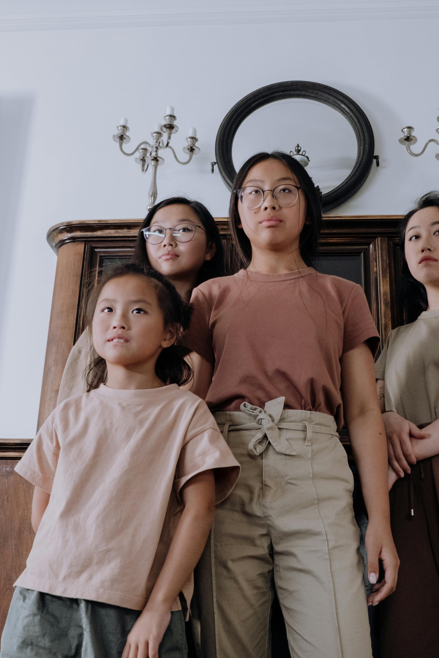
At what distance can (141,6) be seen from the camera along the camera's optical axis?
2.52 metres

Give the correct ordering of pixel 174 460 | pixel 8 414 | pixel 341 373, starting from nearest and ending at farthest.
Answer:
pixel 174 460 → pixel 341 373 → pixel 8 414

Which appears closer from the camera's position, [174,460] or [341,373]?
[174,460]

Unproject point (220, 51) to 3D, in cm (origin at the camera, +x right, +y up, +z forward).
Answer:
(0, 95, 241)

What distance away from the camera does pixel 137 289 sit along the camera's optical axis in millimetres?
1299

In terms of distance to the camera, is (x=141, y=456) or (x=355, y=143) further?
(x=355, y=143)

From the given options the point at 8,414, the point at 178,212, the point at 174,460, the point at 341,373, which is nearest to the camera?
the point at 174,460

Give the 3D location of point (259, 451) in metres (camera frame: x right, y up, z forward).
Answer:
(0.07, -0.21, 1.23)

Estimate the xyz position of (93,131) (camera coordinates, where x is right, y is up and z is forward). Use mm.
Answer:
(-420, 659, 2388)

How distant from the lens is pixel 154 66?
242cm

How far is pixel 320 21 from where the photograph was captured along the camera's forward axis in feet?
7.87

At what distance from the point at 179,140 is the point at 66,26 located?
2.20 feet

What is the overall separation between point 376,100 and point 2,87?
4.22ft

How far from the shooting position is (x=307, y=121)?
2267 millimetres

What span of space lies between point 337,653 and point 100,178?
1.65 m

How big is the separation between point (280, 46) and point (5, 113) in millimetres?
968

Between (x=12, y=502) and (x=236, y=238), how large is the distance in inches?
29.2

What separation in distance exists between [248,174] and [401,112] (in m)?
0.98

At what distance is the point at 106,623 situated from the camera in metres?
1.09

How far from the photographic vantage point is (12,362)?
2181mm

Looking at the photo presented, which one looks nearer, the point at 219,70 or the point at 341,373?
the point at 341,373

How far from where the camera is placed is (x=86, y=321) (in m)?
1.89

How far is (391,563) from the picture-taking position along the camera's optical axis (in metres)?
1.24
